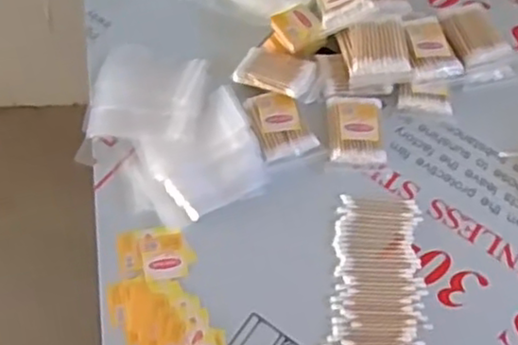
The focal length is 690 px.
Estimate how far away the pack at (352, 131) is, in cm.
70.1
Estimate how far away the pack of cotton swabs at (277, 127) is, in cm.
69.8
